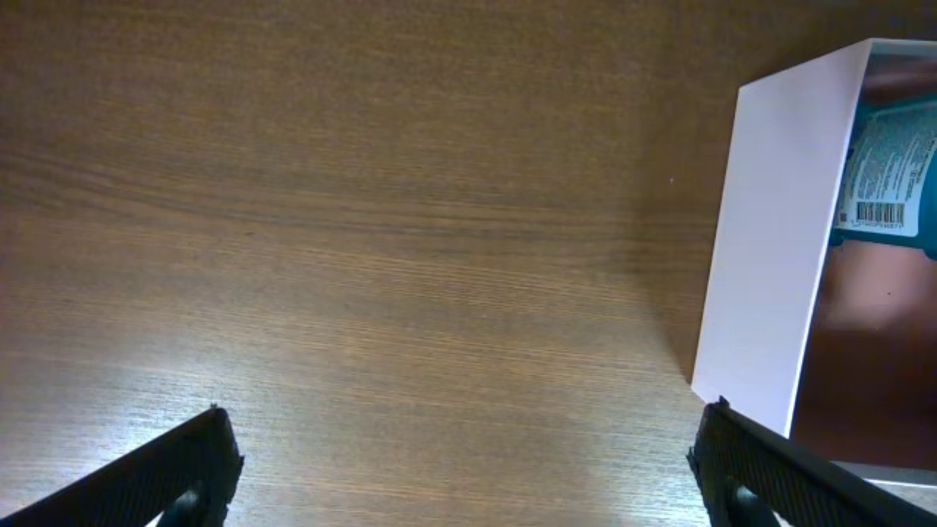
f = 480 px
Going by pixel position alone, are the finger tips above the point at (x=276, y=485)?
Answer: yes
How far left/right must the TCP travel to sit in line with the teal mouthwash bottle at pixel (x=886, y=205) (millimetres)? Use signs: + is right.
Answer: 184
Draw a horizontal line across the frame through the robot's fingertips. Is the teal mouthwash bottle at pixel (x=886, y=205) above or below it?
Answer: above
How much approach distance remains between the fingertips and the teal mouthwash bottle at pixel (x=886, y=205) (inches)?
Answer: 5.0
